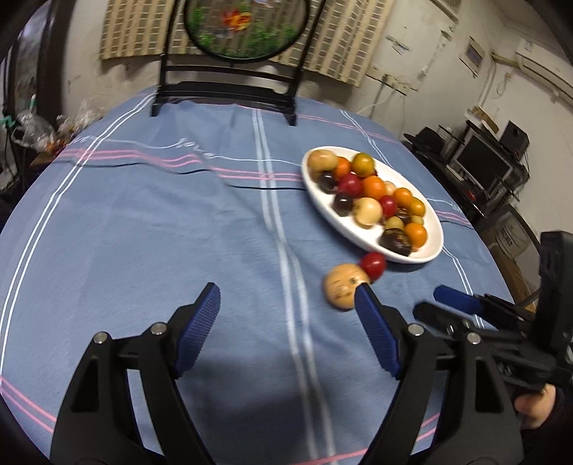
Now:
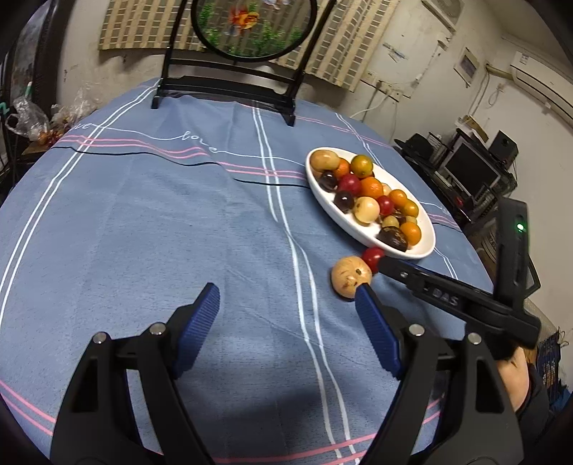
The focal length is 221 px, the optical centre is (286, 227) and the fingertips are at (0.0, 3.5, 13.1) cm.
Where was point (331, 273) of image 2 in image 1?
[324, 283]
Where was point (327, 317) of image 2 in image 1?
[318, 329]
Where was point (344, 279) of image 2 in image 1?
[336, 289]
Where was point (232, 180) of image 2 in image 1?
[225, 187]
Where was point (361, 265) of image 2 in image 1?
[357, 273]
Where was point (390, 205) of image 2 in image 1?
[394, 205]
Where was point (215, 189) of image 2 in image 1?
[206, 197]
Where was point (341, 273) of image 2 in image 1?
[333, 282]
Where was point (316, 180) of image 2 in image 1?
[313, 182]
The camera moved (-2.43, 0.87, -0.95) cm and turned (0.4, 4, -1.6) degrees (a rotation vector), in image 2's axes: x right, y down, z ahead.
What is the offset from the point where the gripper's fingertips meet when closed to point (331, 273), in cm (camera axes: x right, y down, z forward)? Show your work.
Match in image 1: (324, 283)
Lens distortion: small
Corrected for the turn = (324, 283) rotated by (-0.4, -4, 1.6) degrees = (307, 285)
Disparity in x = 307 - 331 = -24 px
Pixels from centre = 307 - 286 = 21 px
Depth = (focal length * move right - pixels from centre * move ahead) / disparity = (221 * (-2.43) - 21 * (-0.95)) / (-24) = (-537.03 - (-19.95)) / (-24) = -517.08 / (-24) = 21.5 cm
Right of the camera ≈ 4.6 cm
Down from the camera ≈ 4.7 cm
Offset = (right, down, depth) - fingertips = (4.6, 4.7, 21.5) - (0.0, 3.5, 13.1) = (4.6, 1.2, 8.4) cm
Would closing now pinch that exact spot? no
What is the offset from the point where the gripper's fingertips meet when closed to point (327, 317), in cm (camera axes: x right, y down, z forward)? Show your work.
Match in image 1: (318, 329)
Lens distortion: small
Corrected for the turn = (318, 329) rotated by (-0.4, -4, 1.6) degrees = (300, 331)
Disparity in x = 300 - 327 = -27 px
Pixels from centre = 300 - 286 = 14 px
Depth = (focal length * move right - pixels from centre * move ahead) / disparity = (221 * (-2.43) - 14 * (-0.95)) / (-27) = (-537.03 - (-13.3)) / (-27) = -523.73 / (-27) = 19.4 cm
Right of the camera ≈ 3.9 cm
Down from the camera ≈ 8.6 cm
Offset = (right, down, depth) - fingertips = (3.9, 8.6, 19.4) - (0.0, 3.5, 13.1) = (3.9, 5.1, 6.3) cm
Would closing now pinch that exact spot? no
